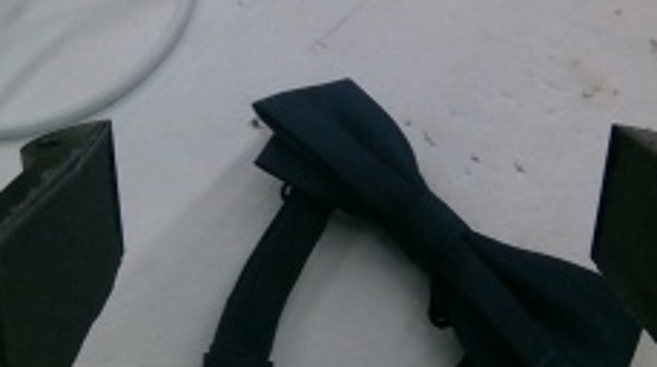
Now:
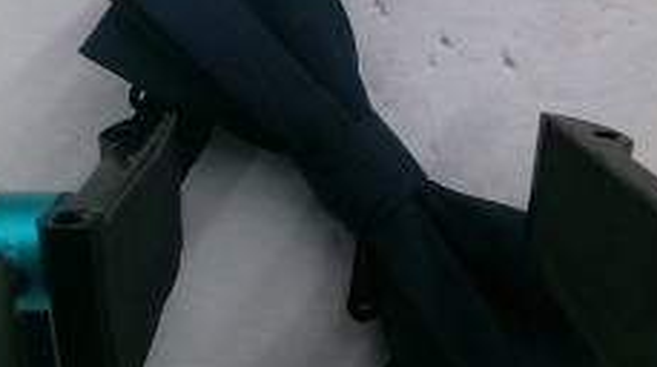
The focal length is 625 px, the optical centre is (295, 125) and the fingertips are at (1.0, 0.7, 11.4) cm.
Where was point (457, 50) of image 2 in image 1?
[483, 164]
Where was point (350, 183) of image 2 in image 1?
[420, 230]
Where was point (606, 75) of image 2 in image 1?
[588, 173]
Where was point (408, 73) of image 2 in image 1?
[453, 180]
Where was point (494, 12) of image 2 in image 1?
[505, 139]
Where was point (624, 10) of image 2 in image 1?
[593, 132]
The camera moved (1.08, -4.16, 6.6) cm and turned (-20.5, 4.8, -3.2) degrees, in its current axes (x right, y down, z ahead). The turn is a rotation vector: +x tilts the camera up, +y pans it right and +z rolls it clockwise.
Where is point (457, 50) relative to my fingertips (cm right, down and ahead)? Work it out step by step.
In image 1: (483, 164)
Lens distortion: small
Corrected for the turn = (483, 164) rotated by (20.5, -4.8, 3.2) degrees = (437, -54)
Shift in y = -54 - 50 = -104 px
Pixels from centre = -54 - 125 = -179 px
Depth = (focal length * move down - pixels from centre * move ahead) / shift = (625 * (-4.16) - (-179) * 6.6) / (-104) = (-2600 - (-1181.4)) / (-104) = -1418.6 / (-104) = 13.6 cm
Right of the camera = (x - centre x) * depth / focal length = (457 - 295) * 13.6 / 625 = 3.5 cm
Down from the camera = (y - centre y) * depth / focal length = (50 - 125) * 13.6 / 625 = -1.6 cm
Offset = (right, down, depth) - fingertips = (3.5, -1.6, 13.6) - (1.0, 0.7, 11.4) = (2.5, -2.3, 2.2) cm
Between the fingers? no
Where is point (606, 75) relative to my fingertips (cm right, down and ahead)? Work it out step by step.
In image 1: (588, 173)
Lens distortion: small
Corrected for the turn = (588, 173) rotated by (20.5, -4.8, 3.2) degrees = (537, -38)
Shift in y = -38 - 75 = -113 px
Pixels from centre = -38 - 125 = -163 px
Depth = (focal length * move down - pixels from centre * move ahead) / shift = (625 * (-4.16) - (-163) * 6.6) / (-113) = (-2600 - (-1075.8)) / (-113) = -1524.2 / (-113) = 13.5 cm
Right of the camera = (x - centre x) * depth / focal length = (606 - 295) * 13.5 / 625 = 6.7 cm
Down from the camera = (y - centre y) * depth / focal length = (75 - 125) * 13.5 / 625 = -1.1 cm
Offset = (right, down, depth) - fingertips = (6.7, -1.1, 13.5) - (1.0, 0.7, 11.4) = (5.7, -1.8, 2.1) cm
Between the fingers? no
